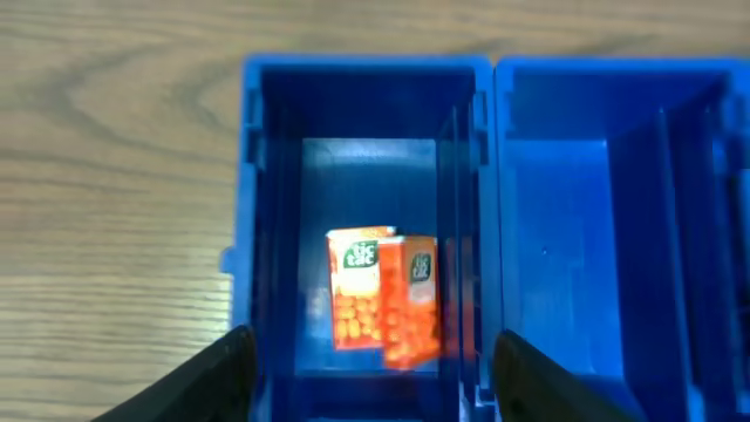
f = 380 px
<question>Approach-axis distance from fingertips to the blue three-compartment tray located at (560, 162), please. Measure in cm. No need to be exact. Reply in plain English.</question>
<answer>Counting only the direction the gripper points, the blue three-compartment tray located at (560, 162) is ahead of the jaw tips by 15 cm.</answer>
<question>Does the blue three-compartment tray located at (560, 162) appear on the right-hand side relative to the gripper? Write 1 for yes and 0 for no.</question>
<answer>1</answer>
